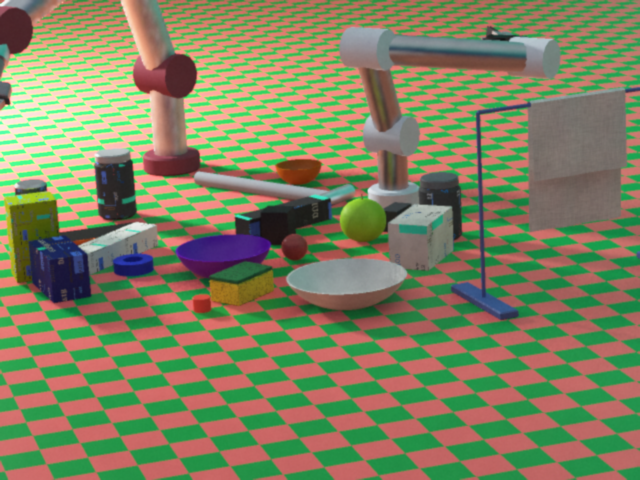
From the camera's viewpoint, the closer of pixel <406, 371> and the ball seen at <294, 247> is pixel <406, 371>.
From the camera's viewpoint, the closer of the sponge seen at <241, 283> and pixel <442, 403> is pixel <442, 403>.
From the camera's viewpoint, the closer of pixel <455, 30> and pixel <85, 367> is pixel <85, 367>.
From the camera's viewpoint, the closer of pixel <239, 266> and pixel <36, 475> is pixel <36, 475>.
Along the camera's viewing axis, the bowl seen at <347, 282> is 3.0 metres out.
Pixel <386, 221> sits 3.3 metres from the camera.
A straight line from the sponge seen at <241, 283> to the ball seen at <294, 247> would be 0.2 metres long.
